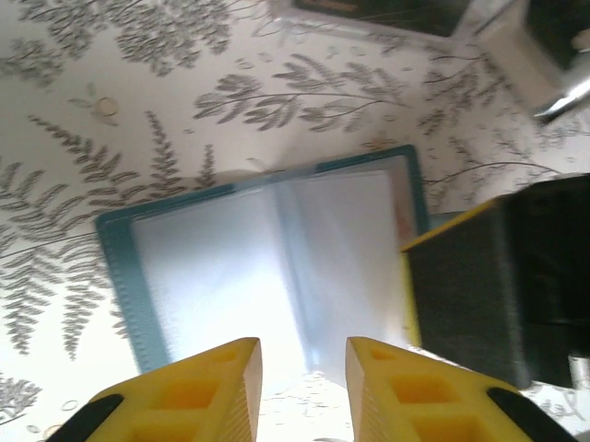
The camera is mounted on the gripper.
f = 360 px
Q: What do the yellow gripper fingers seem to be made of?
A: They seem to be made of plastic.
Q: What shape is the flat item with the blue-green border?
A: A rectangle with rounded corners
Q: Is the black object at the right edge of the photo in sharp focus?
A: No, it looks blurry.
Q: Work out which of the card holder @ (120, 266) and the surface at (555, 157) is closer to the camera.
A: The card holder @ (120, 266).
